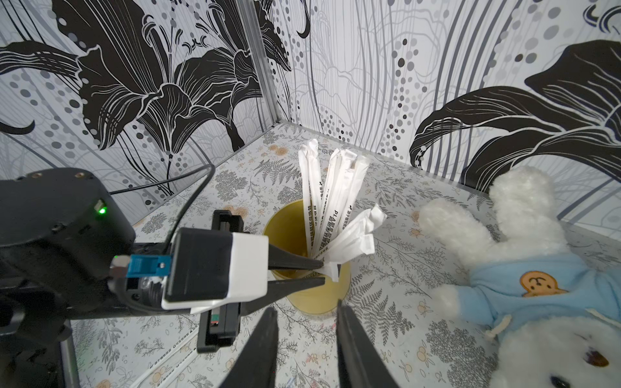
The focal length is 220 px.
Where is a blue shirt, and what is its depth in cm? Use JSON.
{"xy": [533, 288], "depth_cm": 25.4}
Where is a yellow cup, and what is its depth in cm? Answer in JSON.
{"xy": [313, 303], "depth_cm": 30.0}
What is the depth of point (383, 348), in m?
0.314
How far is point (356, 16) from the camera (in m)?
0.463
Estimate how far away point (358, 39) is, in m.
0.491
